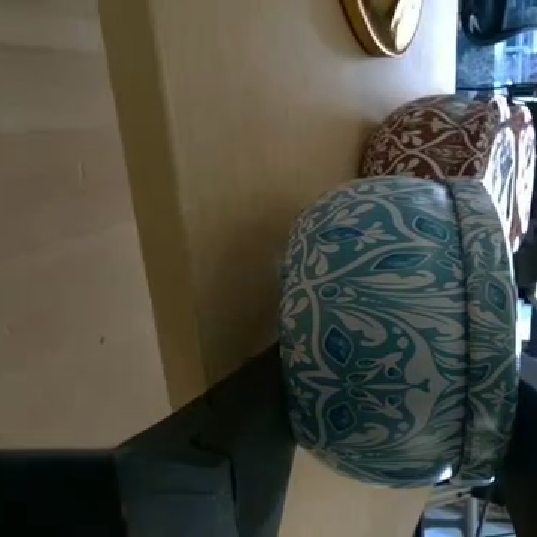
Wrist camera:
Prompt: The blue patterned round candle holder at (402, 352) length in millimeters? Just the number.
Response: 56

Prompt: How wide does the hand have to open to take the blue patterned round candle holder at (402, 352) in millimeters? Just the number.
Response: 38

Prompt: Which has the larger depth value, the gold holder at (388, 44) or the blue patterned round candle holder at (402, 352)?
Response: gold holder

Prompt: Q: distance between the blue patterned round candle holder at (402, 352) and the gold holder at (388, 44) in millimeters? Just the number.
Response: 105

